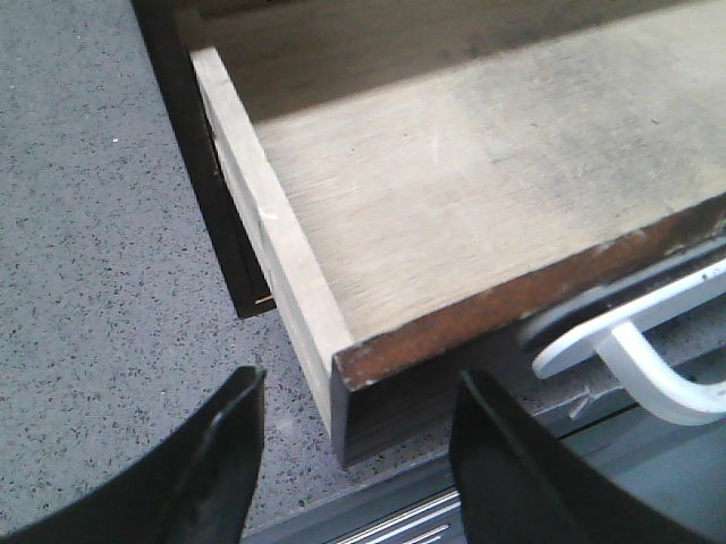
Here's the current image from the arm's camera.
Operator: how about the drawer located at <445, 169>, up or down from the gripper axis in the gripper cam?
Options: down | up
Robot: up
Operator: Give the along-axis distance from the fingertip plane to the drawer located at <445, 169>.
Options: 8 centimeters | 24 centimeters | 14 centimeters | 40 centimeters
Robot: 14 centimeters
Operator: Is the target, the drawer located at <445, 169>, left or right of where the fingers are?
Options: left | right
Robot: right
